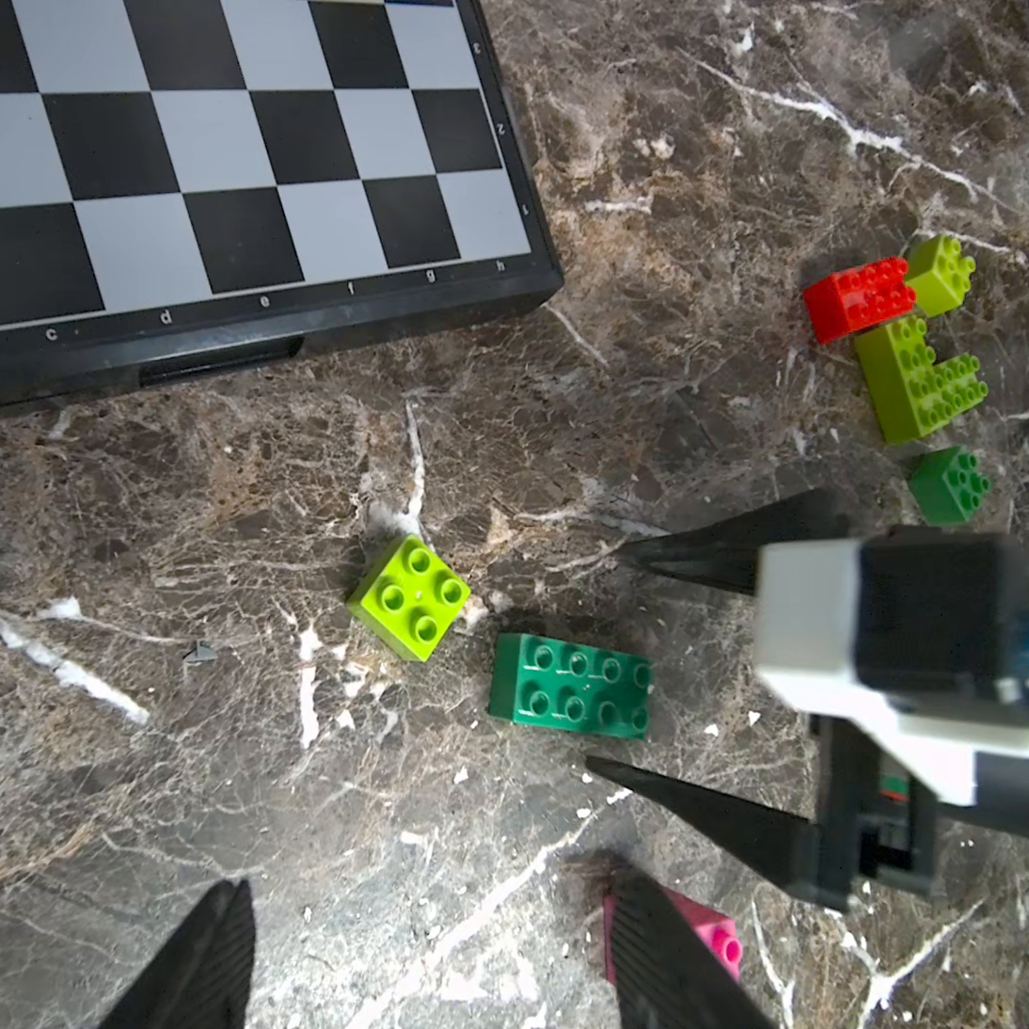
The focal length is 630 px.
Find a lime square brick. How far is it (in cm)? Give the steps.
Pixel: (409, 597)
Opposite edges: (379, 636), (444, 563)
Span in the image = √((444 − 379)² + (636 − 563)²) = 98 px
Actual span ≈ 3.4 cm
Distance = focal length × actual span / span in the image = 630 × 3.4 / 98 = 21.9 cm
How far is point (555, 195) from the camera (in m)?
0.299
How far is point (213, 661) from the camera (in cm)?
21.5
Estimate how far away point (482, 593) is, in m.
0.260
